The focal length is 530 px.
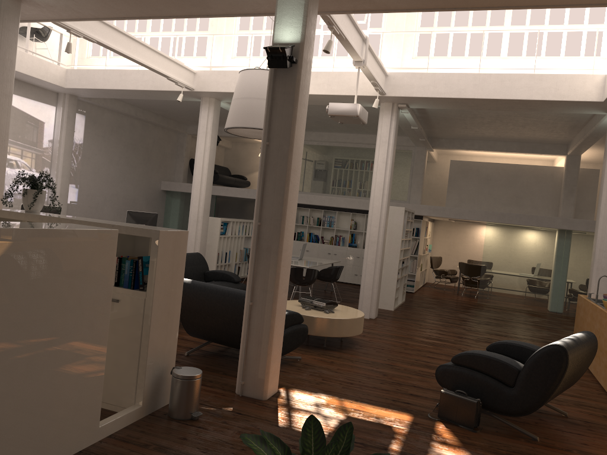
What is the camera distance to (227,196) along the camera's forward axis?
20609 mm

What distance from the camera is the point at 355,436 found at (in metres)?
5.43

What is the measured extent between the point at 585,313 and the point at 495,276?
669 centimetres

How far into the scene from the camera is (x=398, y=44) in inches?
486

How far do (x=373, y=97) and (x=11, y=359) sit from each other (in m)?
9.56

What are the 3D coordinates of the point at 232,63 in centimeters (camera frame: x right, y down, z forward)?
(-187, -433, 1384)

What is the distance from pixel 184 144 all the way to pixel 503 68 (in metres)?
13.3

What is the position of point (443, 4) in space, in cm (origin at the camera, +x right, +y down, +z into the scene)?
(174, -276, 651)

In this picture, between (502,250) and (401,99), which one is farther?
(502,250)

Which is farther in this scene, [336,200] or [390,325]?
[336,200]

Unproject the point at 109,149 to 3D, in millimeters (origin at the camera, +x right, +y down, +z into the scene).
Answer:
(-6465, -2604, 17558)

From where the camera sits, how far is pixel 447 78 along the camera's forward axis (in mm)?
10976

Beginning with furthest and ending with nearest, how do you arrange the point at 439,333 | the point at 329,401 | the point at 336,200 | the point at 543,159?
the point at 543,159
the point at 336,200
the point at 439,333
the point at 329,401

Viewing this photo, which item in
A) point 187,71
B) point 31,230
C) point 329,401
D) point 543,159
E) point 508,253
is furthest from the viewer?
point 543,159

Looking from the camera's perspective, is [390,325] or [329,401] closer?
[329,401]

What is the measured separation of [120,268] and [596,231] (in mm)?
9658

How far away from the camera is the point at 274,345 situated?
245 inches

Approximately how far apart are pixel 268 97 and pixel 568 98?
22.8ft

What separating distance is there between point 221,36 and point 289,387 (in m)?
10.3

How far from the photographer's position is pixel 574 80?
10189 mm

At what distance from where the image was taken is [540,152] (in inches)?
665

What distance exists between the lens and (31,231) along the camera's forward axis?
12.4ft

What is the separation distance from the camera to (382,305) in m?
13.8
